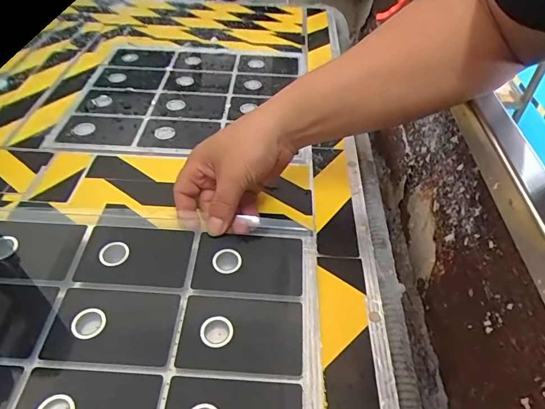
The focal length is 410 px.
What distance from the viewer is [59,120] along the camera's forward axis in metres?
0.517

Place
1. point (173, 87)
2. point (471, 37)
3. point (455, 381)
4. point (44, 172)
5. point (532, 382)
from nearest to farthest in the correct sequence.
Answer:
point (532, 382) → point (471, 37) → point (455, 381) → point (44, 172) → point (173, 87)

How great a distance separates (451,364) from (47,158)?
488 mm

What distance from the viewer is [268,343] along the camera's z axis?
0.316 m

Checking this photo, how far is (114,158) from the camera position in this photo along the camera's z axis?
1.558 ft

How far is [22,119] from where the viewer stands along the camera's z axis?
1.703 ft

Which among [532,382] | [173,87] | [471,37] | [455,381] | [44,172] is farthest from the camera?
[173,87]

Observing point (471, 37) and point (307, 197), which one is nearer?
point (471, 37)

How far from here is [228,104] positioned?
55.8cm

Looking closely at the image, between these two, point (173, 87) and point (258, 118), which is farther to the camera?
point (173, 87)

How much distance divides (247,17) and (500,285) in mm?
654

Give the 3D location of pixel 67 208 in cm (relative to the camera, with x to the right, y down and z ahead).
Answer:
(-19.9, 0.4, 40.4)

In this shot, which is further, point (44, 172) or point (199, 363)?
point (44, 172)

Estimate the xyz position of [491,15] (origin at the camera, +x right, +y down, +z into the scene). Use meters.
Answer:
(0.171, -0.147, 0.322)

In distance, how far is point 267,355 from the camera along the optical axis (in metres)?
0.310

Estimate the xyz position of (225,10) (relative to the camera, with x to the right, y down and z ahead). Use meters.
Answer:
(-0.093, -0.382, 0.816)

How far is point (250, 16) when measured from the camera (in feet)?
2.579

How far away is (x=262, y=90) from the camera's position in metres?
0.590

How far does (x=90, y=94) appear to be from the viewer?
1.856 ft

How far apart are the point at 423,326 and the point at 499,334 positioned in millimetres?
152

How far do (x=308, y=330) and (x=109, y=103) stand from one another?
1.341 ft

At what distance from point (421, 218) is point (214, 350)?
0.325 metres

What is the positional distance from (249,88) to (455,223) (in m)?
0.331
